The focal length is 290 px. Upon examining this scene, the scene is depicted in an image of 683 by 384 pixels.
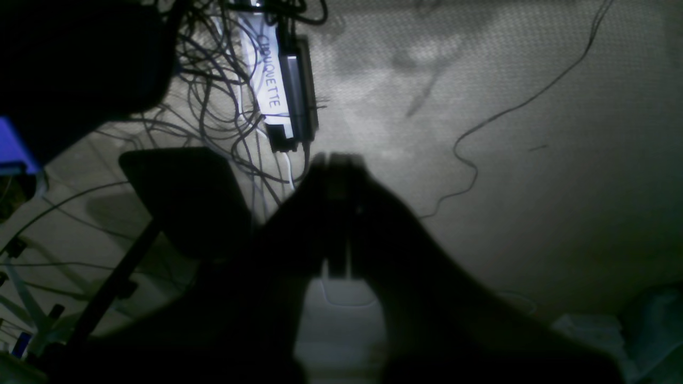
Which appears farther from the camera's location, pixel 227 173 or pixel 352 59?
pixel 227 173

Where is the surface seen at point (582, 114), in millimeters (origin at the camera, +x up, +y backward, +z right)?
(136, -507, 424)

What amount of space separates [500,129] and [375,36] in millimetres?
277

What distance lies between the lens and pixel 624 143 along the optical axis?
0.538 meters

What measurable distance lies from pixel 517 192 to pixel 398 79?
1.156 feet

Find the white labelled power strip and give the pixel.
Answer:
(269, 85)

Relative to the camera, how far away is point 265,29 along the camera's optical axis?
1.507ft

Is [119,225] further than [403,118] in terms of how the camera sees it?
Yes

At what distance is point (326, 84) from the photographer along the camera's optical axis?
0.491 meters

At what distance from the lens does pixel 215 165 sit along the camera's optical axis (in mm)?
619

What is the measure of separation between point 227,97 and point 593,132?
67.1 cm

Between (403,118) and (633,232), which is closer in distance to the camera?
(403,118)

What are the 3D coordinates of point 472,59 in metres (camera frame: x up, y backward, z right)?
(0.211, -0.462, 0.209)

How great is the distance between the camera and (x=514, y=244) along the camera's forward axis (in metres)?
0.695

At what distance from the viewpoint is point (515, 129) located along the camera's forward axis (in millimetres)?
524

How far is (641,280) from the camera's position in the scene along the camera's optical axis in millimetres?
774

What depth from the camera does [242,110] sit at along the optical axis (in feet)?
1.807

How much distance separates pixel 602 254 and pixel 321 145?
74.5 centimetres
